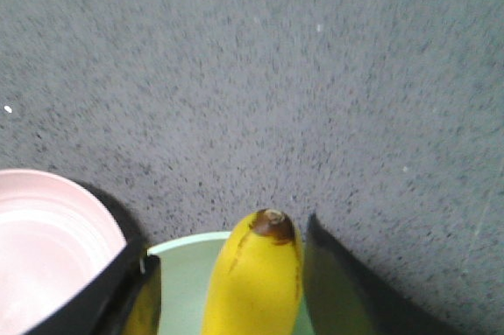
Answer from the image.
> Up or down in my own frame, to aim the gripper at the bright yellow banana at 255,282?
down
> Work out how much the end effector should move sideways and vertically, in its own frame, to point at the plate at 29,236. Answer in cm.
13.9 centimetres to the left / 9.6 centimetres down
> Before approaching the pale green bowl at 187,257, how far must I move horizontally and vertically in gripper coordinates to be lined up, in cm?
2.0 centimetres to the left / 5.0 centimetres down
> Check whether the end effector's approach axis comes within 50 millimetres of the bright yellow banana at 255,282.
yes
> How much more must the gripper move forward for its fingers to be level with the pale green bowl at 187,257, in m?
0.076 metres
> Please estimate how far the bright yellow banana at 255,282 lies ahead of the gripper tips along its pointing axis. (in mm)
19 millimetres
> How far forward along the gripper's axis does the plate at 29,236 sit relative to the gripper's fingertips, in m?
0.166 metres
